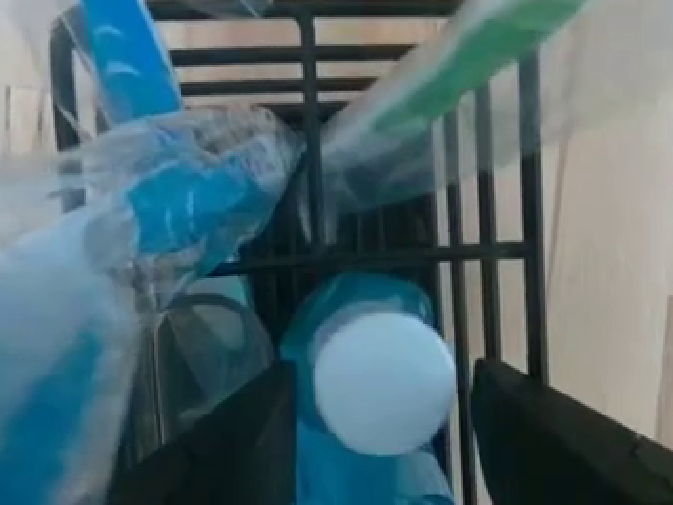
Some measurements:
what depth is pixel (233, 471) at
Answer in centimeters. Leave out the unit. 6.5
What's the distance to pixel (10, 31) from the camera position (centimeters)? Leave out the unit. 18.6
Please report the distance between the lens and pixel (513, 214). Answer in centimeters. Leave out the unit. 20.1
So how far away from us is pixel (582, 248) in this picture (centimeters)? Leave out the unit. 20.4
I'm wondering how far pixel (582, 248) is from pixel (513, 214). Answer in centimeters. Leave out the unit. 2.7
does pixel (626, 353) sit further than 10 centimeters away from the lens Yes.
